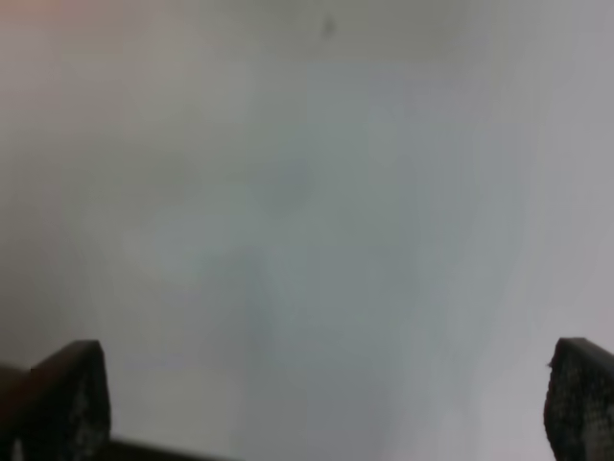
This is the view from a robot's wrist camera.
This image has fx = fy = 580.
In this picture, how far from the camera is the white table near 307,192?
Answer: It's about 0.345 m away.
Where along the depth axis is the spot at 262,292, counting from the camera?
Answer: It's about 0.336 m away.
What's the camera depth reading for the spot at 309,104?
Answer: Close to 0.350 m.
depth from camera for the spot at 481,174
Answer: Roughly 0.347 m.
What depth would a depth sensor at the camera report for the spot at 434,39?
Answer: About 0.353 m.
need distance the spot at 434,39 to the white table near 307,192
Answer: Somewhere around 0.120 m.
